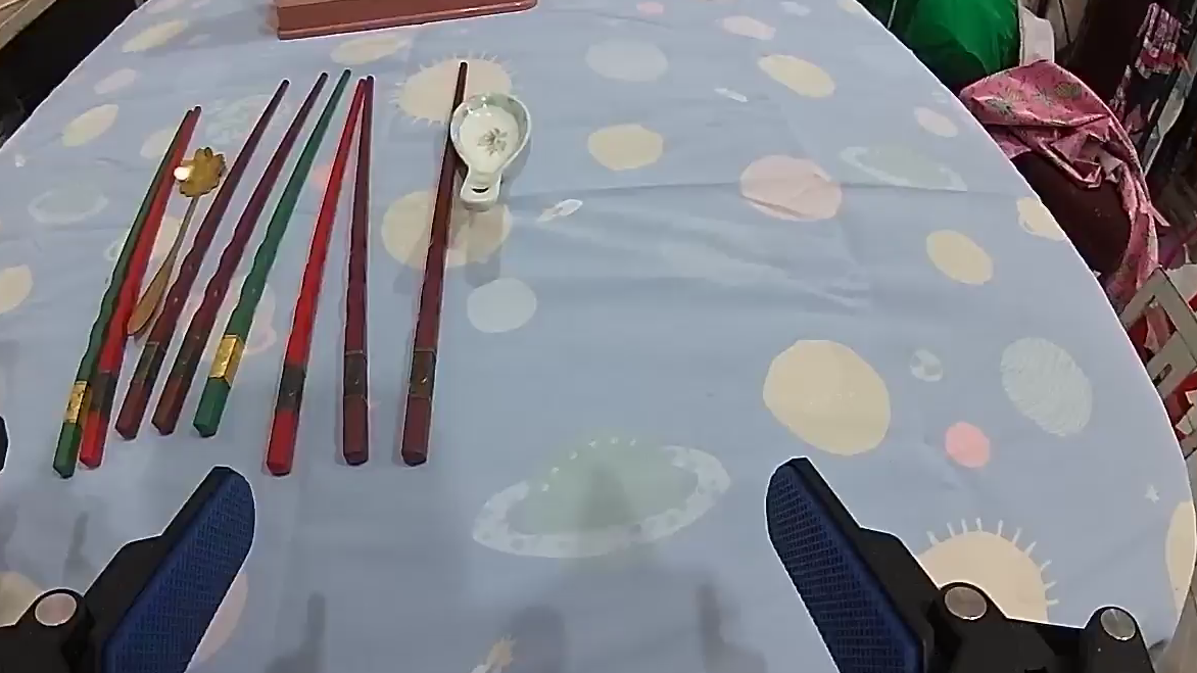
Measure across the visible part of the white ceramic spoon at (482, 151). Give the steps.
True span: about 3.2 cm
Endpoints: (457, 155), (526, 145)
Apparent span = sqrt((526 - 457)^2 + (155 - 145)^2) = 70 px
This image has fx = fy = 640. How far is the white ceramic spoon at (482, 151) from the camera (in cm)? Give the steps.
Depth = focal length * true span / apparent span = 640 * 3.2 / 70 = 29.3 cm
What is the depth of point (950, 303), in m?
0.214
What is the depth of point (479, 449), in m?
0.189
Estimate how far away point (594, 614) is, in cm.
15.3
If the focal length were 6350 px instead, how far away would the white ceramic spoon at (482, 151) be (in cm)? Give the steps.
Depth = focal length * true span / apparent span = 6350 * 3.2 / 70 = 290.3 cm
